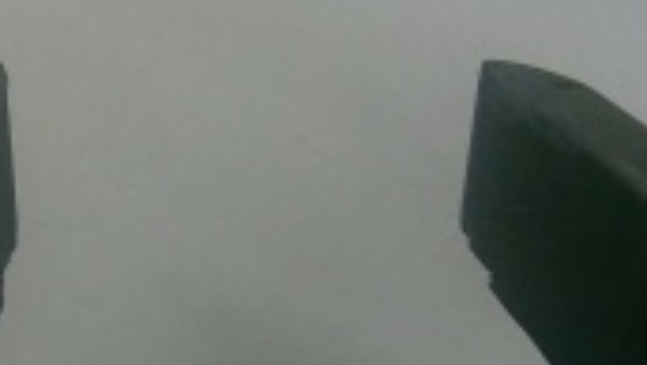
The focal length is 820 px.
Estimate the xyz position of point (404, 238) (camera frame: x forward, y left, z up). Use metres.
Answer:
(0.166, -0.015, -0.011)

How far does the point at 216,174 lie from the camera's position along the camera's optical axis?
0.163 metres

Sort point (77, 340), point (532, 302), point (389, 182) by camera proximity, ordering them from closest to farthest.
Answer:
point (532, 302) < point (77, 340) < point (389, 182)

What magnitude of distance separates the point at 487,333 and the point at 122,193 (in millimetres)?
73

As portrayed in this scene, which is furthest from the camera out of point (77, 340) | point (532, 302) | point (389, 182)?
point (389, 182)

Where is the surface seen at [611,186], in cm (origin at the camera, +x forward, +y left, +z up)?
(8.4, -2.7, 0.0)

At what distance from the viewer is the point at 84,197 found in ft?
0.507

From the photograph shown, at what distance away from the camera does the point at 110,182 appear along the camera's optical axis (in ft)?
0.516

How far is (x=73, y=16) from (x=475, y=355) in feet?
0.353

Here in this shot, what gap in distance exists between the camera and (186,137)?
16.5 centimetres

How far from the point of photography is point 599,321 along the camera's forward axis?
8.6 centimetres

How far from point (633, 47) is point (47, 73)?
5.26 inches

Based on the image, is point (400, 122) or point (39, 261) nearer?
point (39, 261)

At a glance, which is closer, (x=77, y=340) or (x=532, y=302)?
(x=532, y=302)

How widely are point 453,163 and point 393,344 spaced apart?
0.042 m

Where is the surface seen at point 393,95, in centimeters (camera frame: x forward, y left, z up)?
(18.1, -1.4, 1.9)

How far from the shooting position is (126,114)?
165 millimetres

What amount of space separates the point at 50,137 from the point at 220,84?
0.038 meters

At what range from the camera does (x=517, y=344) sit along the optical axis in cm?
16.1

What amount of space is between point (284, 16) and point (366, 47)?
0.020 m

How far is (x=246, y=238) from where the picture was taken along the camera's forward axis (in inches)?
6.23

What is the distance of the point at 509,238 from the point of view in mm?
100
